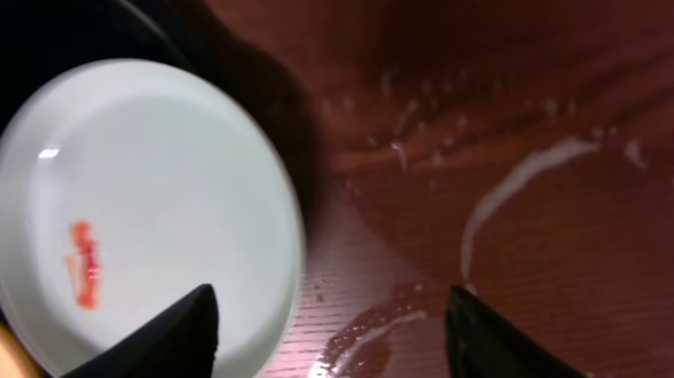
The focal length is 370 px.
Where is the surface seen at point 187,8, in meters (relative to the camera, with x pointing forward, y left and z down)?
(0.206, 0.085, -0.103)

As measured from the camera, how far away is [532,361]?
0.203 feet

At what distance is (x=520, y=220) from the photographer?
212mm

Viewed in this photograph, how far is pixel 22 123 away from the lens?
18.7cm

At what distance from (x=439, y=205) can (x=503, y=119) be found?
59mm

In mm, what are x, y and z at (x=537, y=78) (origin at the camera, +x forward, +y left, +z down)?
(203, -109, -60)

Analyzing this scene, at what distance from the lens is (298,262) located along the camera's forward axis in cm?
17.7

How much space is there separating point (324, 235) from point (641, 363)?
195mm

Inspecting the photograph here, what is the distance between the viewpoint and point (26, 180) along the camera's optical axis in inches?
7.91

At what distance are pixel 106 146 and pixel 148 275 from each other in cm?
7.7

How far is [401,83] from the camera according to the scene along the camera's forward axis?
20.6cm

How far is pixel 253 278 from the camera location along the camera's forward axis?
0.666ft

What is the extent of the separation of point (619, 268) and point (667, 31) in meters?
0.130

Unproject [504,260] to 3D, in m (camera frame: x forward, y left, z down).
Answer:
(0.215, -0.096, 0.041)

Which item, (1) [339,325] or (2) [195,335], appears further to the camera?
(1) [339,325]

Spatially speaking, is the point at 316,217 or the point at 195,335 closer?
the point at 195,335

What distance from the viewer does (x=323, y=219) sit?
216mm

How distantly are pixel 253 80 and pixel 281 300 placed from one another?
0.122 metres

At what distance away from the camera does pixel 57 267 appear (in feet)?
0.699

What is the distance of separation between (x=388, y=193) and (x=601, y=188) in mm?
118

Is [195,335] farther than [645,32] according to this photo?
No
